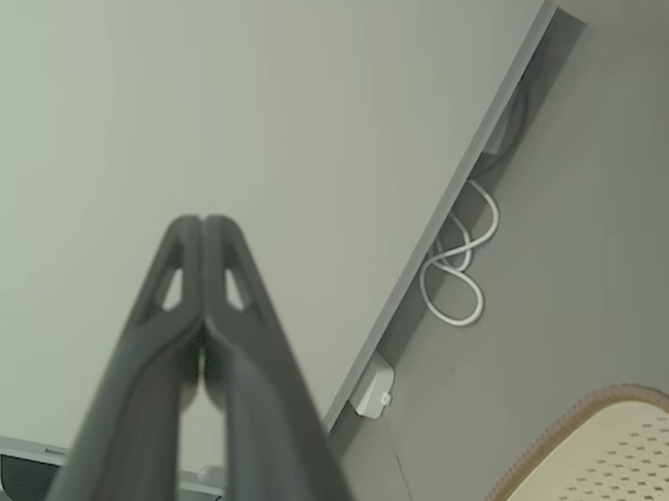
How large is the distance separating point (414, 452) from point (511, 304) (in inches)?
11.19

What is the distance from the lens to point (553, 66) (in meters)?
0.855

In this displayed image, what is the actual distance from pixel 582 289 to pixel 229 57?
48.8 centimetres

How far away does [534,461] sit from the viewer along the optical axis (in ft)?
1.725

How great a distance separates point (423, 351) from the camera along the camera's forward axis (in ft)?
3.239

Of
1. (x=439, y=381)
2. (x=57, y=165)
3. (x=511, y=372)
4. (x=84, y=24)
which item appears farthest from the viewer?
(x=439, y=381)

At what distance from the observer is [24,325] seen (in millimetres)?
823

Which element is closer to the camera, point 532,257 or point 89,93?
point 89,93

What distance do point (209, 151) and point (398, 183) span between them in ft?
0.877

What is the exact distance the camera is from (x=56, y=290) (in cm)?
80.5

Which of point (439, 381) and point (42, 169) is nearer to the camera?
point (42, 169)

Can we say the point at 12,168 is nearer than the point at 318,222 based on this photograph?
Yes

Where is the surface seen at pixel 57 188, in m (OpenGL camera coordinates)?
(-0.365, 0.081, -0.726)

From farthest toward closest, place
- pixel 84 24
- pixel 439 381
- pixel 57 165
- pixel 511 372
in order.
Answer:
pixel 439 381 > pixel 511 372 > pixel 57 165 > pixel 84 24

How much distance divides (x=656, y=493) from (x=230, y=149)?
1.819 feet

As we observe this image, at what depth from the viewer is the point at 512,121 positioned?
2.934ft

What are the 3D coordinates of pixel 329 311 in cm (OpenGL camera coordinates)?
(-1.1, -9.2, -93.7)

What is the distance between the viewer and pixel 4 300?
793 mm

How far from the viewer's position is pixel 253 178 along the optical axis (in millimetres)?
790

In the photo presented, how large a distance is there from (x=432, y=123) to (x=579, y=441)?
0.440 m

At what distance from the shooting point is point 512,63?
0.797 meters

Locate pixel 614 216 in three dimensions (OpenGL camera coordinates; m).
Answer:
(0.301, 0.040, -0.720)

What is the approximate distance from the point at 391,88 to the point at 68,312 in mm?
557
